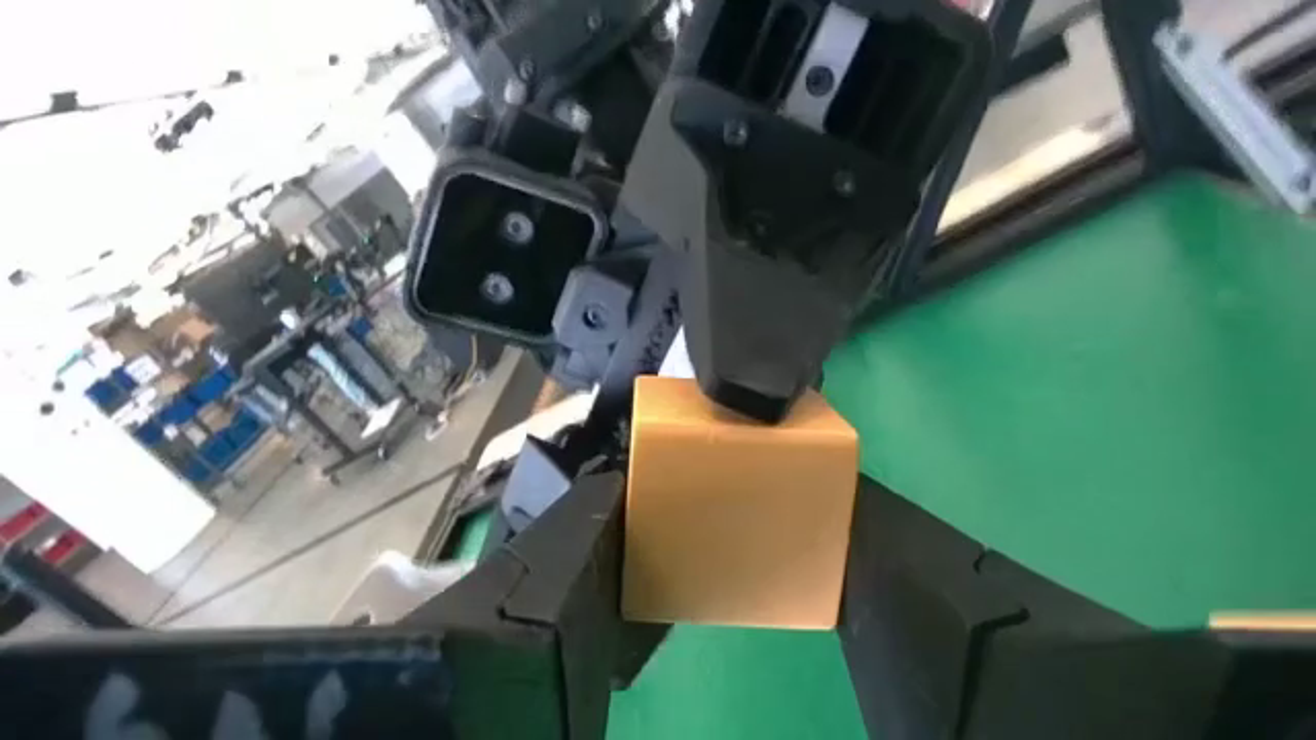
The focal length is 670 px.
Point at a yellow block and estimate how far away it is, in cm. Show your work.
Pixel: (743, 484)
Edge pixels: (627, 497), (851, 513)
Apparent size = √((851 − 627)² + (513 − 497)²) = 225 px
Actual size ≈ 3.0 cm
Distance = focal length × actual size / apparent size = 670 × 3.0 / 225 = 8.9 cm
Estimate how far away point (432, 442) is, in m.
3.812
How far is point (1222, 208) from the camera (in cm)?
43.0
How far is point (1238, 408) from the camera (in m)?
0.317
